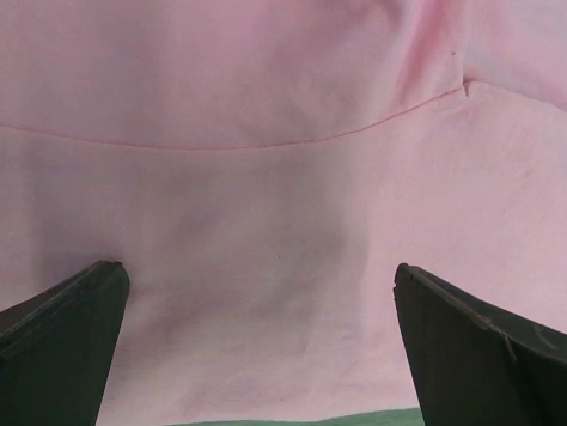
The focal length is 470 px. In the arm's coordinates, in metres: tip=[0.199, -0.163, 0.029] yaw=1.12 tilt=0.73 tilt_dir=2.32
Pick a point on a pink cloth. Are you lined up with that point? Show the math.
Pink cloth: pixel (263, 117)
Spot straight below the gripper: (243, 259)
Error right in the image ~ 0.007 m
Error up in the image ~ 0.048 m
Image right, in the arm's axes = (cos(yaw), sin(yaw)) = (cos(1.12), sin(1.12)) = (0.436, 0.900)
Image up, in the arm's axes = (-sin(yaw), cos(yaw)) = (-0.900, 0.436)
Move = error right * image right + error up * image up = 0.007 * (0.436, 0.900) + 0.048 * (-0.900, 0.436) = (-0.040, 0.027) m
Goal = tip + move = (0.199, -0.163) + (-0.040, 0.027) = (0.159, -0.136) m
Distance to move = sqrt((-0.040)**2 + 0.027**2) = 0.048 m
Lined up (within 0.02 m)? 0.048 >= 0.02, so no
